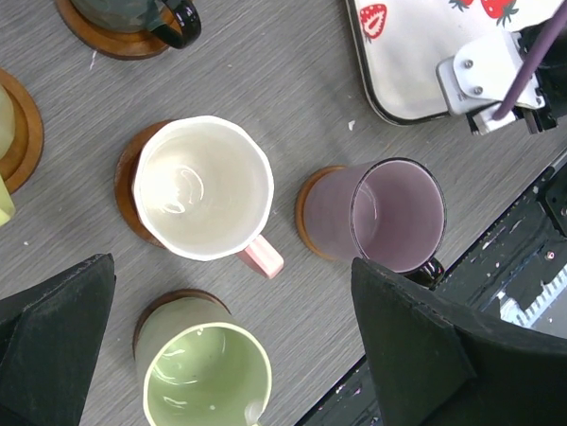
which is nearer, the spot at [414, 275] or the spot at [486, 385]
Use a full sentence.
The spot at [414, 275] and the spot at [486, 385] differ in depth, and the closer of them is the spot at [486, 385].
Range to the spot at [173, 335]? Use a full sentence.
From the viewpoint of this photo, the spot at [173, 335] is 25.3 cm away.
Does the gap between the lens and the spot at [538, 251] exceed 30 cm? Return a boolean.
True
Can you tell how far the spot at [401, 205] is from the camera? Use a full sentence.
The distance from the camera to the spot at [401, 205] is 37.1 cm.
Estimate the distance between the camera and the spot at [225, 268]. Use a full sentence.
The camera is separated from the spot at [225, 268] by 36.4 cm.
